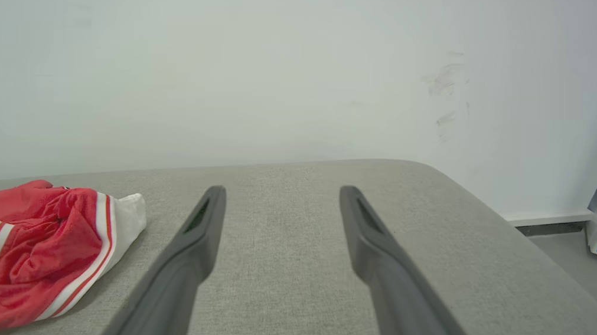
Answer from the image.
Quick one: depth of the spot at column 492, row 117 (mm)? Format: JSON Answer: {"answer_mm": 700}
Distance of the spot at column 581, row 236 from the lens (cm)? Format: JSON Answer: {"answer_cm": 85}
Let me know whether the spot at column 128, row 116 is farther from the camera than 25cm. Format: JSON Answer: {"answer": true}
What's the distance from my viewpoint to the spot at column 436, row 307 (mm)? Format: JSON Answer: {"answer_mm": 64}
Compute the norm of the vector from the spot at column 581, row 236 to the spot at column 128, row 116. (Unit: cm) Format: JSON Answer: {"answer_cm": 125}
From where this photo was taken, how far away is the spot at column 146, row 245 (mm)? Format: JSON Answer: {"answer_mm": 297}
